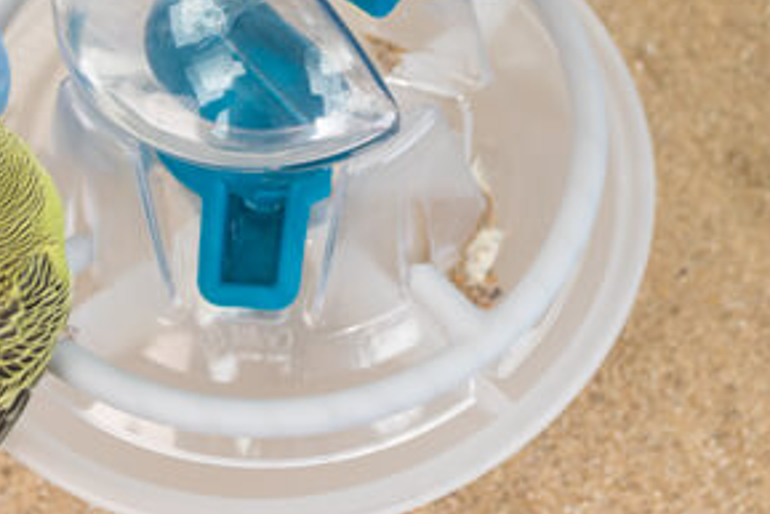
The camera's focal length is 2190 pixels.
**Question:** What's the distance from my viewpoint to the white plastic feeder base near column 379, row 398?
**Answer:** 0.620 metres

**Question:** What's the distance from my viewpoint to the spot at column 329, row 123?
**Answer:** 0.599 metres

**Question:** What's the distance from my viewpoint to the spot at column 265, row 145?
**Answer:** 0.599 metres

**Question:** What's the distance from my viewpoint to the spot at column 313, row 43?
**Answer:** 0.597 metres

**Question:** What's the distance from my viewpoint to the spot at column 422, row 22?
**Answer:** 0.674 metres

